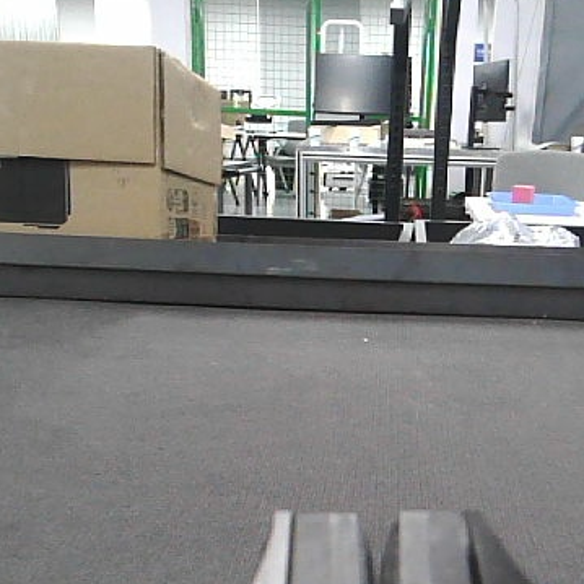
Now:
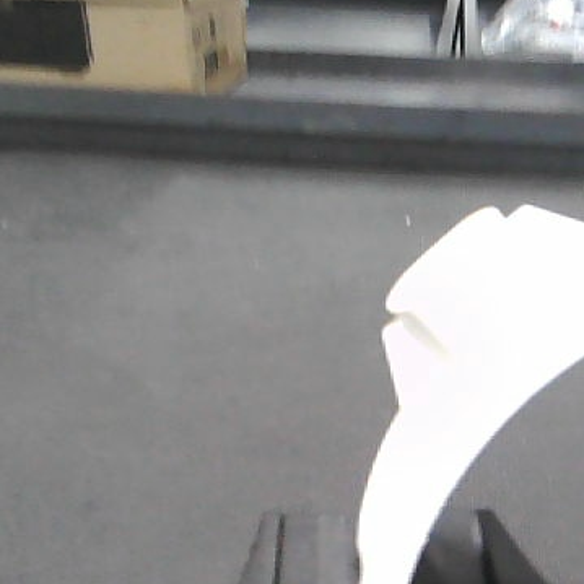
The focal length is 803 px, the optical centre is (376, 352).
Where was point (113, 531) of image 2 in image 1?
[31, 546]
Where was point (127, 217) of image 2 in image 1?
[86, 335]
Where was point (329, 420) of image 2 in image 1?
[282, 466]
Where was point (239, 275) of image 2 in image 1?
[195, 371]
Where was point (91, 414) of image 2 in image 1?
[24, 461]
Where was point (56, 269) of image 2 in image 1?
[6, 368]
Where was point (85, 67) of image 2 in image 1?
[62, 223]
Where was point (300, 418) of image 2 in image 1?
[250, 465]
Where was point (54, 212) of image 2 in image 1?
[12, 332]
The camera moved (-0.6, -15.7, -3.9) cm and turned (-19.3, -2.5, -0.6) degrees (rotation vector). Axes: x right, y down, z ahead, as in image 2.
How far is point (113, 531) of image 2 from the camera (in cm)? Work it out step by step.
Same point in image 1: (31, 546)
Lens distortion: small
Without the rotation = (31, 546) rotated by (19.3, 2.5, 0.6) degrees = (79, 267)
Disparity in y = 267 - 531 = -264 px
Pixels from centre = 267 - 352 = -85 px
Depth = (focal length × move down - pixels from centre × move ahead) / disparity = (803 × (-15.7) - (-85) × (-3.9)) / (-264) = (-12607.1 - 331.5) / (-264) = -12938.6 / (-264) = 49.0 cm
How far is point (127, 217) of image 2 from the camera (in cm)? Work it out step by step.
Same point in image 1: (86, 335)
Lens distortion: small
Without the rotation = (86, 335) rotated by (19.3, 2.5, 0.6) degrees = (109, 51)
Disparity in y = 51 - 217 = -166 px
Pixels from centre = 51 - 352 = -301 px
Depth = (focal length × move down - pixels from centre × move ahead) / disparity = (803 × (-15.7) - (-301) × (-3.9)) / (-166) = (-12607.1 - 1173.9) / (-166) = -13781 / (-166) = 83.0 cm
